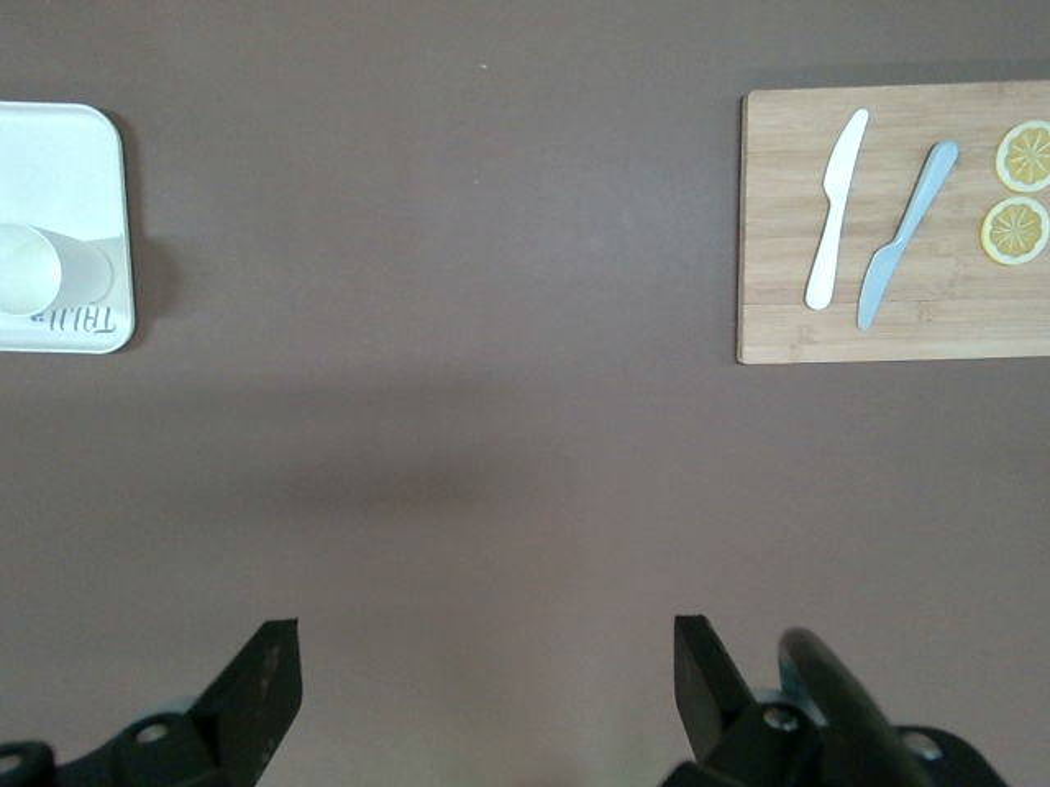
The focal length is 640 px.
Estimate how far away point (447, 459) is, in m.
0.61
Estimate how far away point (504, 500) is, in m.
0.62
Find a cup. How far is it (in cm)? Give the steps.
Position in the image: (31, 266)
Endpoints: (56, 233), (56, 307)
Apparent span = 307 − 233 = 74 px
Actual span ≈ 6.6 cm
Distance from the camera = focal length × actual span ÷ apparent span = 640 × 6.6 ÷ 74 = 57.1 cm
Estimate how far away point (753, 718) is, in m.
0.10
